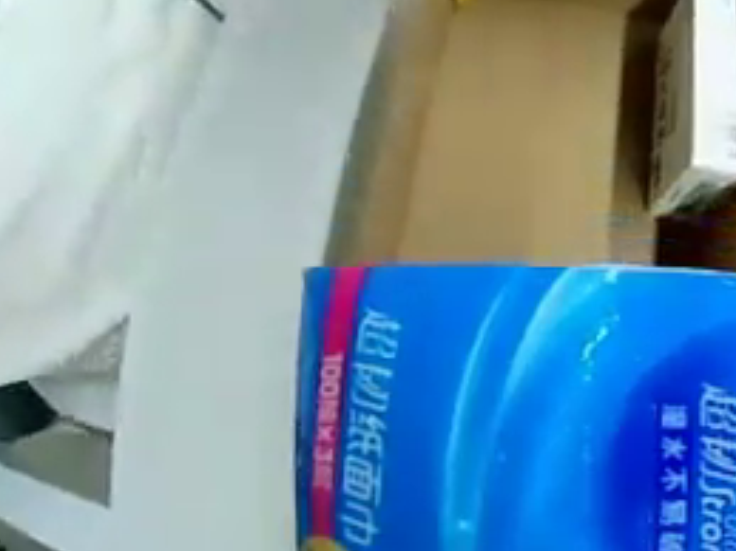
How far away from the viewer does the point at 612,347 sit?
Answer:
63 millimetres
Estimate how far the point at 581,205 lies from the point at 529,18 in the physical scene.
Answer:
120 millimetres
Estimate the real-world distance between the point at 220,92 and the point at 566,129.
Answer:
195 millimetres
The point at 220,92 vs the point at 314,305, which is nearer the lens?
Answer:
The point at 314,305
